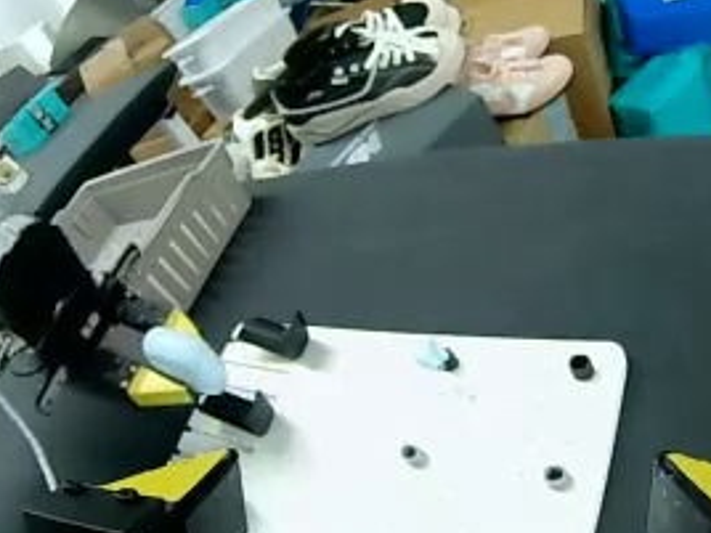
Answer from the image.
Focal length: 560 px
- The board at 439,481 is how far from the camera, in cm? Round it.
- The board at 439,481 is at a depth of 27 cm.
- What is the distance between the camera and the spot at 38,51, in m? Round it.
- The distance from the camera to the spot at 38,51 is 4.06 m.
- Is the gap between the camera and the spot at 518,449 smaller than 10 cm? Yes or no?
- no
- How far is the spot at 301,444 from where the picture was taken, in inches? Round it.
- From where the picture was taken, the spot at 301,444 is about 13 in away.
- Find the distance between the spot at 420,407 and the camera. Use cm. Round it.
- The spot at 420,407 appears at a camera distance of 31 cm.
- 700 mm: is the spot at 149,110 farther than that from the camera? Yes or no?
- yes
